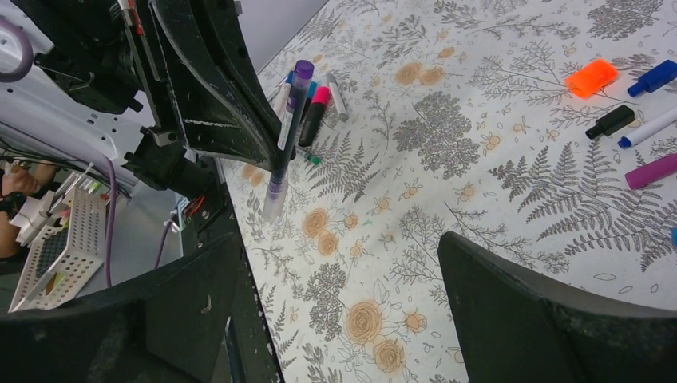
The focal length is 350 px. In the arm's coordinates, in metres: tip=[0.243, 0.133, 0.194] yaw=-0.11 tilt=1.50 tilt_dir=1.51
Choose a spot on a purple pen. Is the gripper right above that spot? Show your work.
Purple pen: at (661, 167)
Spot straight below the gripper: (475, 327)
Gap right in the picture ≈ 0.156 m
Gap up in the picture ≈ 0.087 m
Picture right, in the arm's axes = (cos(yaw), sin(yaw)) = (cos(-0.11), sin(-0.11)) = (0.994, -0.110)
Picture up, in the arm's axes = (-sin(yaw), cos(yaw)) = (0.110, 0.994)
Move = gap right · picture right + gap up · picture up = 0.156 · (0.994, -0.110) + 0.087 · (0.110, 0.994) = (0.165, 0.069) m
Target = tip + move = (0.243, 0.133) + (0.165, 0.069) = (0.408, 0.202) m
Distance to move = √(0.165² + 0.069²) = 0.179 m
Lined up (within 0.02 m)? 0.179 ≥ 0.02, so no
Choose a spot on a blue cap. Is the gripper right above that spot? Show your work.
Blue cap: at (661, 75)
Spot straight below the gripper: (475, 327)
Gap right in the picture ≈ 0.190 m
Gap up in the picture ≈ 0.165 m
Picture right, in the arm's axes = (cos(yaw), sin(yaw)) = (cos(-0.11), sin(-0.11)) = (0.994, -0.110)
Picture up, in the arm's axes = (-sin(yaw), cos(yaw)) = (0.110, 0.994)
Move = gap right · picture right + gap up · picture up = 0.190 · (0.994, -0.110) + 0.165 · (0.110, 0.994) = (0.207, 0.143) m
Target = tip + move = (0.243, 0.133) + (0.207, 0.143) = (0.450, 0.276) m
Distance to move = √(0.207² + 0.143²) = 0.252 m
Lined up (within 0.02 m)? 0.252 ≥ 0.02, so no
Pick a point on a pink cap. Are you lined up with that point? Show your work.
Pink cap: at (322, 93)
Spot straight below the gripper: (475, 327)
Gap right in the picture ≈ -0.152 m
Gap up in the picture ≈ 0.375 m
Picture right, in the arm's axes = (cos(yaw), sin(yaw)) = (cos(-0.11), sin(-0.11)) = (0.994, -0.110)
Picture up, in the arm's axes = (-sin(yaw), cos(yaw)) = (0.110, 0.994)
Move = gap right · picture right + gap up · picture up = -0.152 · (0.994, -0.110) + 0.375 · (0.110, 0.994) = (-0.110, 0.389) m
Target = tip + move = (0.243, 0.133) + (-0.110, 0.389) = (0.133, 0.522) m
Distance to move = √((-0.110)² + 0.389²) = 0.404 m
Lined up (within 0.02 m)? 0.404 ≥ 0.02, so no
